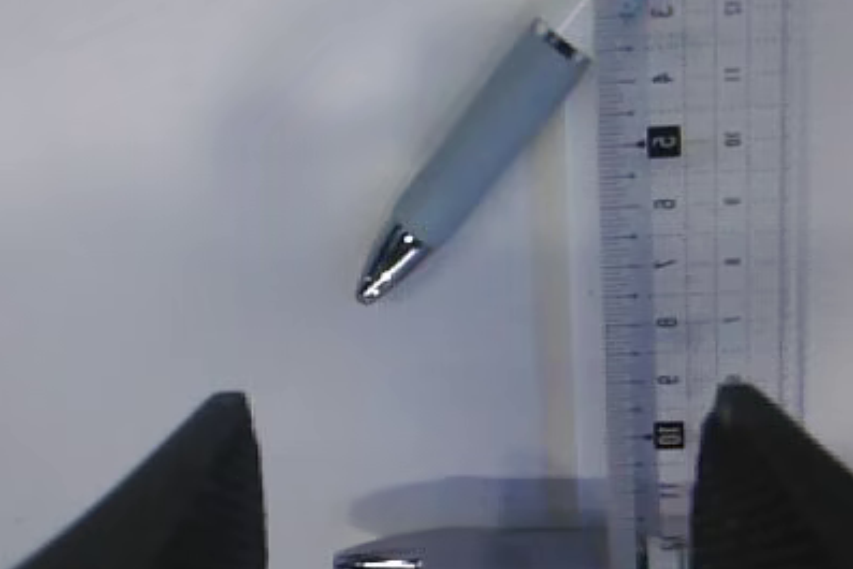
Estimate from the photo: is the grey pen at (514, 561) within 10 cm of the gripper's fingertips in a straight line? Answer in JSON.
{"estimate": true}

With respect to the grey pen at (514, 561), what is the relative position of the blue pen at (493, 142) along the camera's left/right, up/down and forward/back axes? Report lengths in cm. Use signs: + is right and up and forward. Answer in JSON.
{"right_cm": -0.4, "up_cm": 7.4, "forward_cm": -1.9}

